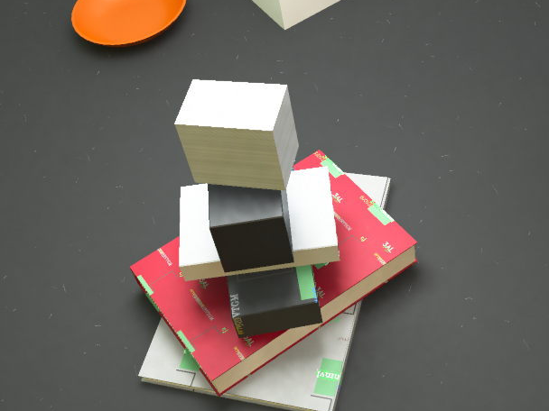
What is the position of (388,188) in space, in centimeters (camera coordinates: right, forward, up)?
(10.6, 80.3, 1.5)

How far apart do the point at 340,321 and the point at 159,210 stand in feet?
0.734

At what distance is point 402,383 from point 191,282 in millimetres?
192

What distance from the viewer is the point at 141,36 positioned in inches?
39.40

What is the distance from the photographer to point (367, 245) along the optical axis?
72.7 centimetres

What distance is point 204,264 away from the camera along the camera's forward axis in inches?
26.59

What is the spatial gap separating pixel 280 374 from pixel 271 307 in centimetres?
6.5

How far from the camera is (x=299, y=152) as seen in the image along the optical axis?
855 millimetres

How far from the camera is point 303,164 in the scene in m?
0.794

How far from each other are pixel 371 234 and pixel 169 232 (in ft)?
0.655

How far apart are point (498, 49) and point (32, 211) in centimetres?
50.5

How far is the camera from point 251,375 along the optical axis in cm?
69.8

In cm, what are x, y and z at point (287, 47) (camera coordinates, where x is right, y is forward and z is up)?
(1.4, 95.6, 17.5)

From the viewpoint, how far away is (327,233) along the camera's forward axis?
673 mm

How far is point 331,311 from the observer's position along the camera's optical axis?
714mm

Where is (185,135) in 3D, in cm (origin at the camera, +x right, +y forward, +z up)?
(-6.2, 60.7, 4.9)

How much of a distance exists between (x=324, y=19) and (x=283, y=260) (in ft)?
1.345

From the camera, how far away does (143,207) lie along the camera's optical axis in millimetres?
841
